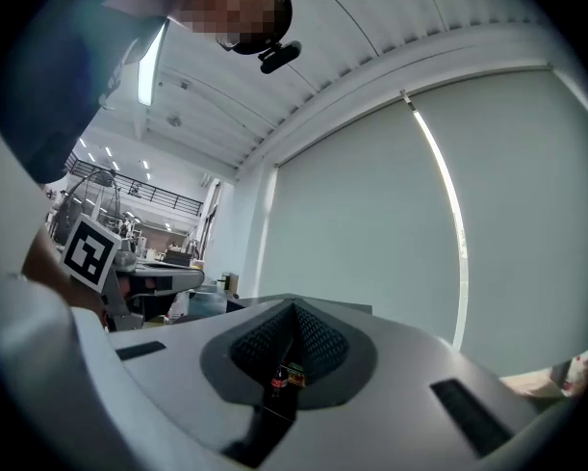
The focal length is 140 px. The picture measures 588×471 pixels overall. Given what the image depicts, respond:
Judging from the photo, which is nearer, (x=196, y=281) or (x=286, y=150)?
(x=196, y=281)

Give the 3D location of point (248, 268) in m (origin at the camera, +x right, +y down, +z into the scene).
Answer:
(-0.551, 0.402, 1.710)

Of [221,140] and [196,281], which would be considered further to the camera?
[221,140]

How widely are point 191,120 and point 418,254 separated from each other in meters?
3.00

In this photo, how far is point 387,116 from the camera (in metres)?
0.88

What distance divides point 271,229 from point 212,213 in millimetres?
2908

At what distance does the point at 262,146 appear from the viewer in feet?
6.41

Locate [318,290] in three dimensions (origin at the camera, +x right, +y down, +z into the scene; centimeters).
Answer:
(18.8, 43.2, 109.5)

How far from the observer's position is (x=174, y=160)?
2015 mm

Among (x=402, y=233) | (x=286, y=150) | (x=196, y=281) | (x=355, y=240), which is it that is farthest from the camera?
(x=286, y=150)

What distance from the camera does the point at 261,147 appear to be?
198.0cm

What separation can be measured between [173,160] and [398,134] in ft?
10.81

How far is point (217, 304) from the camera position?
130.5cm

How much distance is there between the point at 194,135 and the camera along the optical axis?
182.6 cm

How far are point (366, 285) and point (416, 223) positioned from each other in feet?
1.56

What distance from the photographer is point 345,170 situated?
113.0cm

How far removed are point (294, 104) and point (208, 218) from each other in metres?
3.57

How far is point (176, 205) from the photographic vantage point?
3709 mm

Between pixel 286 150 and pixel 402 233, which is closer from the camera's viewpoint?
pixel 402 233

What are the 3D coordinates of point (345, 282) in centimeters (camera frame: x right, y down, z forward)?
(35.5, 32.5, 94.0)

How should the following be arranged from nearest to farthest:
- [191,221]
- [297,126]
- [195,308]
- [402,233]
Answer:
[402,233] < [195,308] < [297,126] < [191,221]

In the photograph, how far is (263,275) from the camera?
1.71 meters

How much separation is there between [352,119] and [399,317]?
166.4 cm
